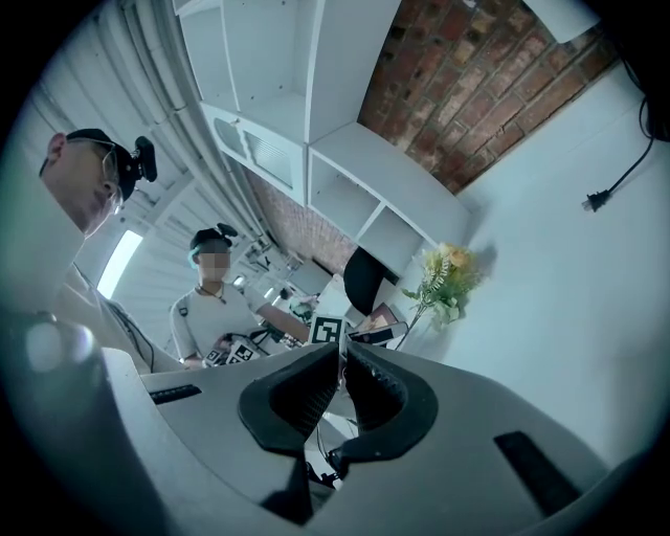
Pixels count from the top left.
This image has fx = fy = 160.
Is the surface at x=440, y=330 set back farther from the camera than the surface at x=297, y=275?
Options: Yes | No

No

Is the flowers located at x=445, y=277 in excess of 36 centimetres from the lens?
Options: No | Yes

No

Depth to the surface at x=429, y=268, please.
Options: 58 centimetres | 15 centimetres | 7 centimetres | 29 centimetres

29 centimetres

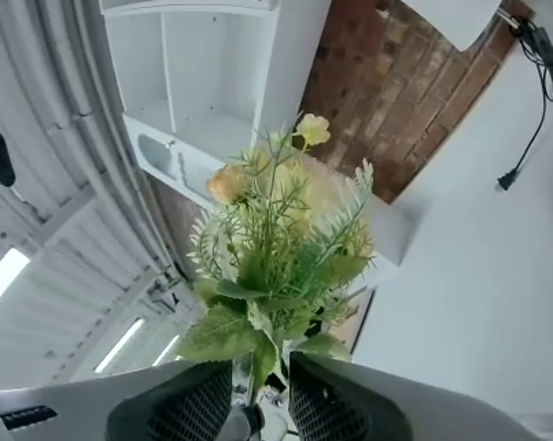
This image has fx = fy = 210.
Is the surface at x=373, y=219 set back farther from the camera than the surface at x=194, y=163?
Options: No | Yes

No

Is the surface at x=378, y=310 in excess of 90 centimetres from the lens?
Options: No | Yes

No

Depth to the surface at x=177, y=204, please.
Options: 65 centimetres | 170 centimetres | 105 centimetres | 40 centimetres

170 centimetres

